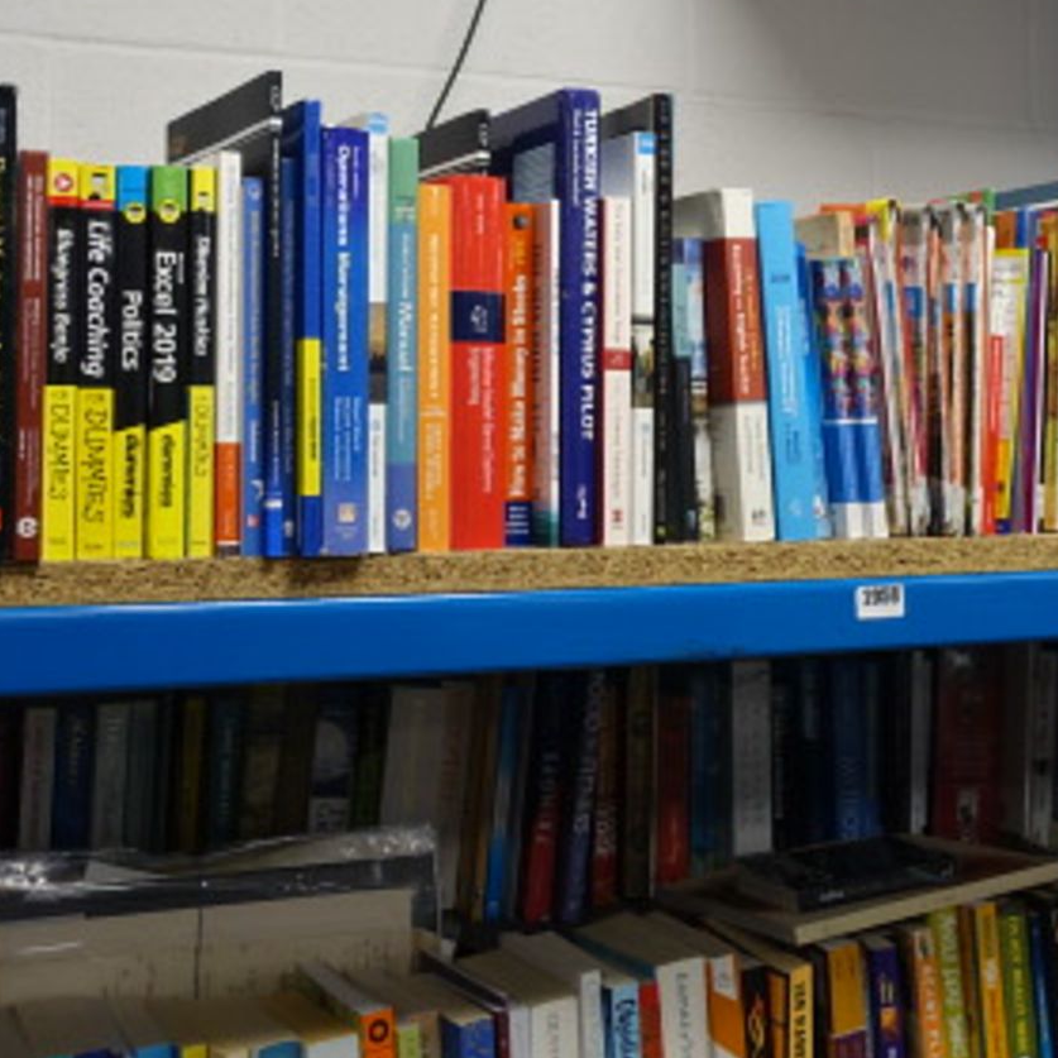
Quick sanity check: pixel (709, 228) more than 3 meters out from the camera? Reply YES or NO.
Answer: NO
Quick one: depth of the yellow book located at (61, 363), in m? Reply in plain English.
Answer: The yellow book located at (61, 363) lies at roughly 1.60 meters from the camera.
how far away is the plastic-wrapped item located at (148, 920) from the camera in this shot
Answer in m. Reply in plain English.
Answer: Judging by eye, the plastic-wrapped item located at (148, 920) is 1.82 meters from the camera.
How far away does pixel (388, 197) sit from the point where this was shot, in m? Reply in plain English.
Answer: Pixel (388, 197) is at a depth of 1.71 meters.
